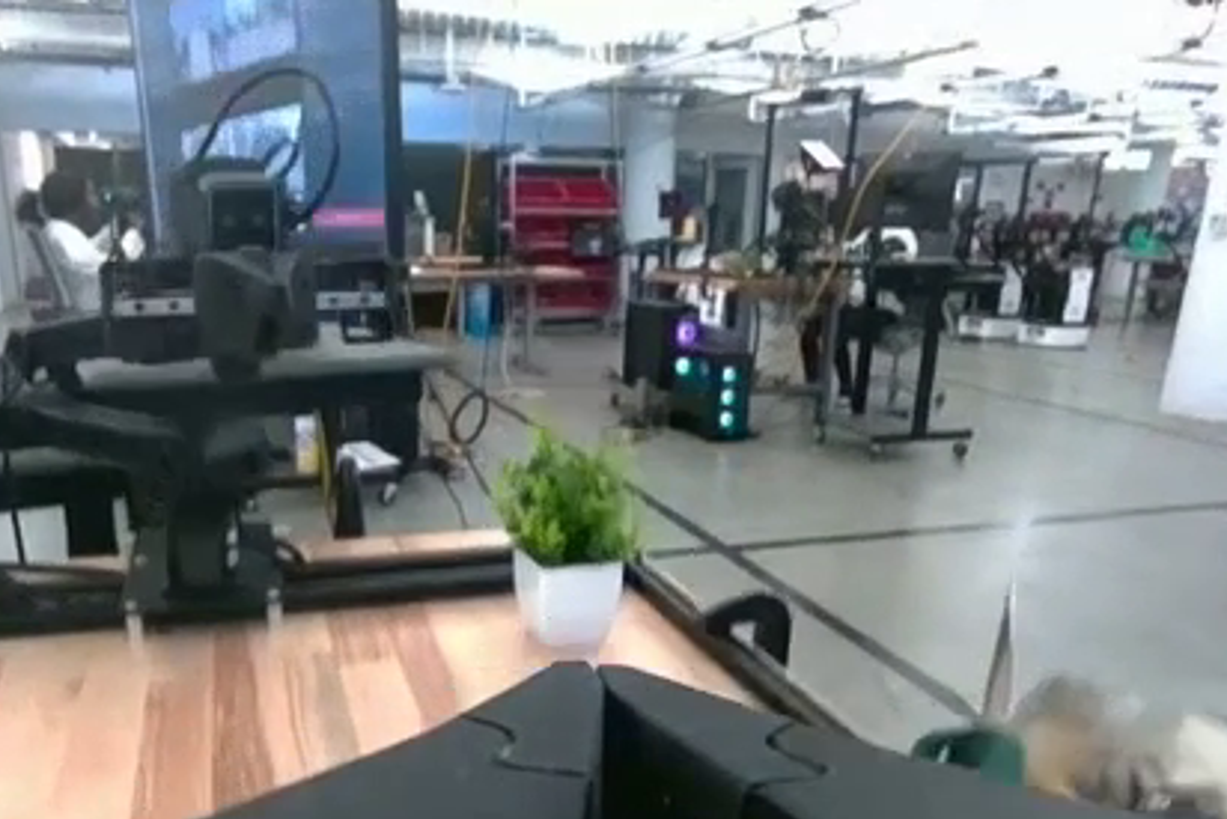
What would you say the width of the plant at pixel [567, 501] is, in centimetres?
~9.7 cm

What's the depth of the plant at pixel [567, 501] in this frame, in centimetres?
~69.0 cm

